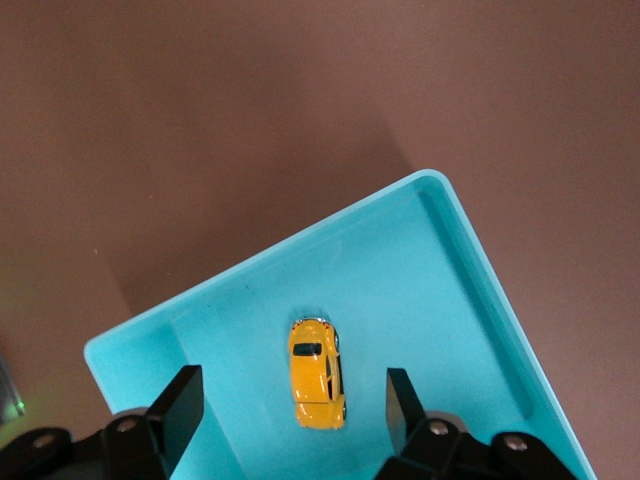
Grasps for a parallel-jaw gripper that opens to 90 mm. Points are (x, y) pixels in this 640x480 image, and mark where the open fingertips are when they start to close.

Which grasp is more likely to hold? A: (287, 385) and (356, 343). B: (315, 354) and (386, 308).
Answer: A

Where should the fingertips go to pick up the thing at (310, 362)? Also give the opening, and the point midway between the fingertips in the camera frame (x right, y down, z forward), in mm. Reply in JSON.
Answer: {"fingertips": [[288, 370], [352, 369]], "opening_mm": 63, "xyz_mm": [-3, 122, 368]}

